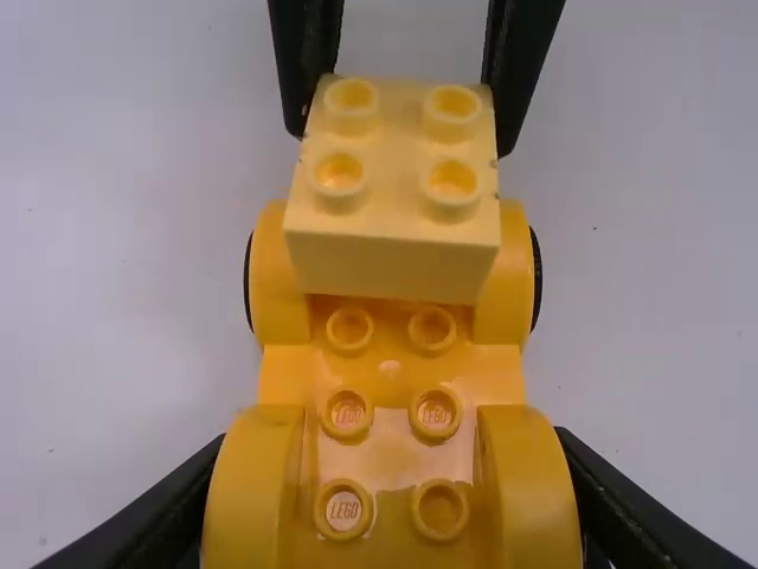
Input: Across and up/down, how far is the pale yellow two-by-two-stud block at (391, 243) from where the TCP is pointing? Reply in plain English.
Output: The offset is 0.0 centimetres left and 4.8 centimetres up.
